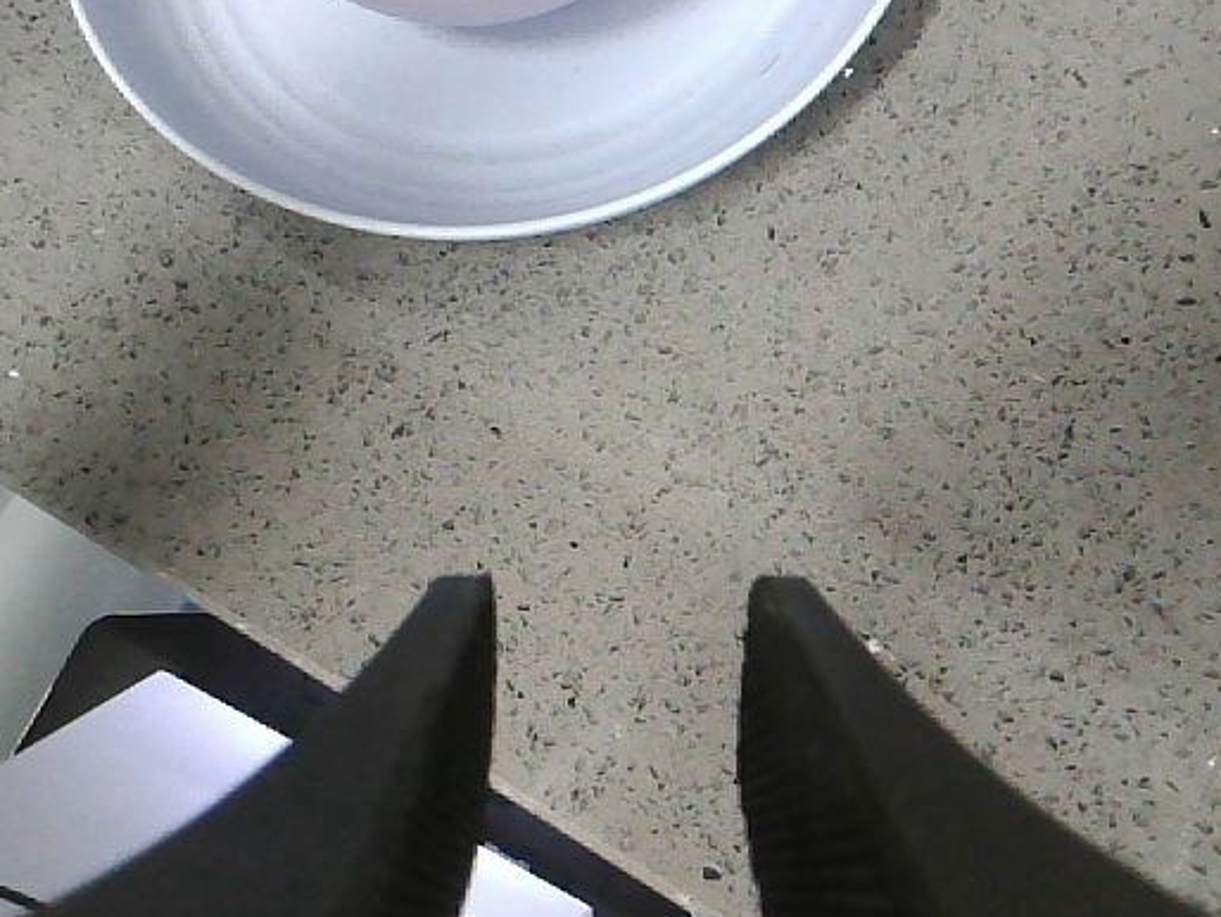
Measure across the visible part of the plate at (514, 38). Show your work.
True size: about 18.2 cm
Opposite edges: (86, 38), (865, 38)
Size in the image = 865 - 86 = 779 px
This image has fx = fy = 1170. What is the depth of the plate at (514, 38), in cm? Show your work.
Distance from the camera = focal length * true size / size in the image = 1170 * 18.2 / 779 = 27.3 cm
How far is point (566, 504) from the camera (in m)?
0.267
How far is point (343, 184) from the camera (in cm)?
27.9
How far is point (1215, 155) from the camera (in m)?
0.282
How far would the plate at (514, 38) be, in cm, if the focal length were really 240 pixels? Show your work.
Distance from the camera = focal length * true size / size in the image = 240 * 18.2 / 779 = 5.6 cm
